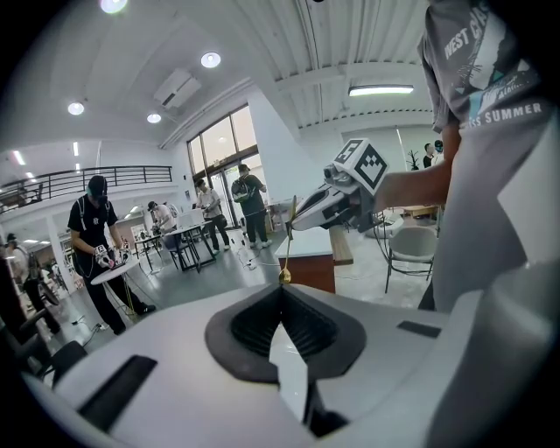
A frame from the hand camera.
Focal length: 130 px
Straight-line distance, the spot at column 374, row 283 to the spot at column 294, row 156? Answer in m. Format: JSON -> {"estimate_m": 3.41}
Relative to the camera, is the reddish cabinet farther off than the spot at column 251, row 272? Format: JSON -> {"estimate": false}
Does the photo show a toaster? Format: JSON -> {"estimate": false}
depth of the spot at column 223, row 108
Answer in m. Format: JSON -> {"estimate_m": 3.69}
